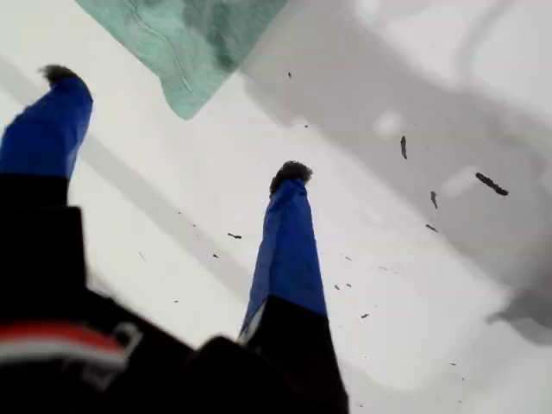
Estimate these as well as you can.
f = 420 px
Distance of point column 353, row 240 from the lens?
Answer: Approximately 24.4 cm.
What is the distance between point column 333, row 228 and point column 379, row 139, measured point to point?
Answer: Approximately 6.4 cm.
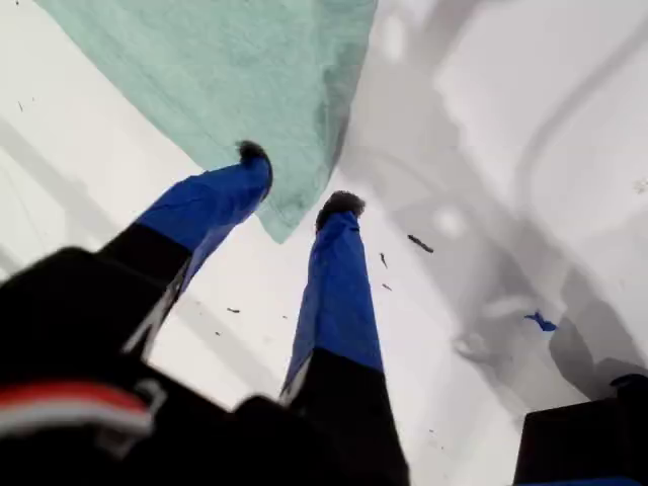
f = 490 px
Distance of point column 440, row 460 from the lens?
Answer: Approximately 31.3 cm.
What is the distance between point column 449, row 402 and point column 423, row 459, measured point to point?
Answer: Approximately 5.3 cm.
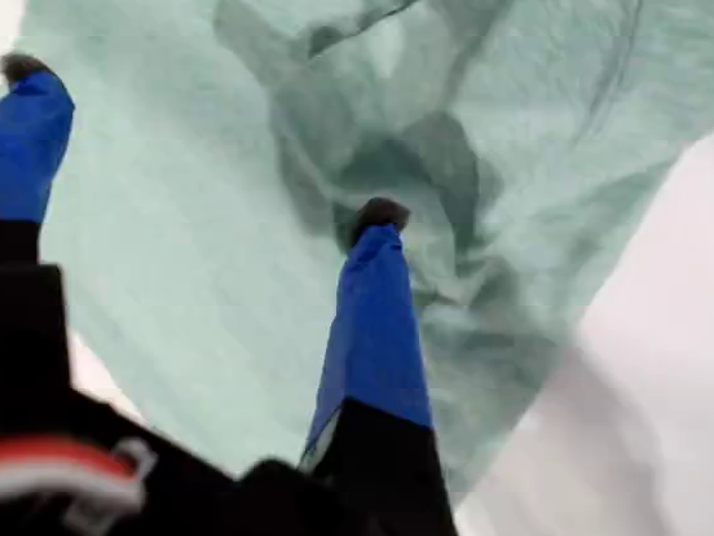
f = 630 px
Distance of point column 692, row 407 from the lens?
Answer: Approximately 22.8 cm.
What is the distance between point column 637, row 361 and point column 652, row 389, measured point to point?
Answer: Approximately 1.1 cm.
